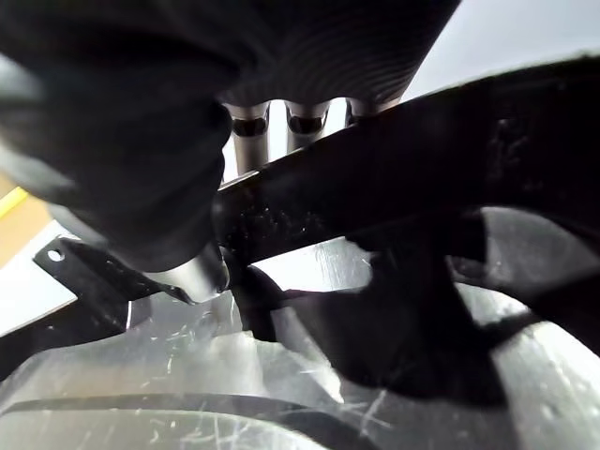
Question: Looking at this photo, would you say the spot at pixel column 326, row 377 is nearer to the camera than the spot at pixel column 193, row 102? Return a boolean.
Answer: False

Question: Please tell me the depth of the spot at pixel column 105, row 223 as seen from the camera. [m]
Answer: 0.074 meters.

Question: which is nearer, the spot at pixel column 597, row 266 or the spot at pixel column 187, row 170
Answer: The spot at pixel column 187, row 170.

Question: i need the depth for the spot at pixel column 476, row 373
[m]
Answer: 0.121 meters.

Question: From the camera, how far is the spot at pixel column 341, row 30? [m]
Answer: 0.077 meters.

